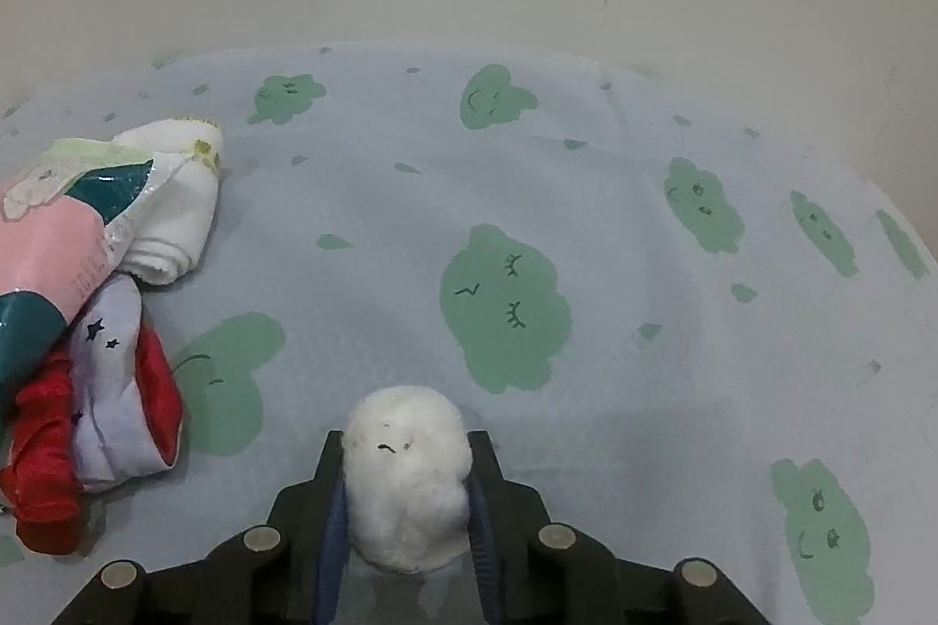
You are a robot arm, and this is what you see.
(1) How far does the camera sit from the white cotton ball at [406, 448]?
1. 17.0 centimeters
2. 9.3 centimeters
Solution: 2. 9.3 centimeters
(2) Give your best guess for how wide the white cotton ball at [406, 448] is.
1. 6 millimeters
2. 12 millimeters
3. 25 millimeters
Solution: 3. 25 millimeters
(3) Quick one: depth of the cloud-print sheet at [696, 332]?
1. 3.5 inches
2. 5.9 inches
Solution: 2. 5.9 inches
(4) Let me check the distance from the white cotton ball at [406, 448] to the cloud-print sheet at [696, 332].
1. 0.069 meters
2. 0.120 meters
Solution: 2. 0.120 meters
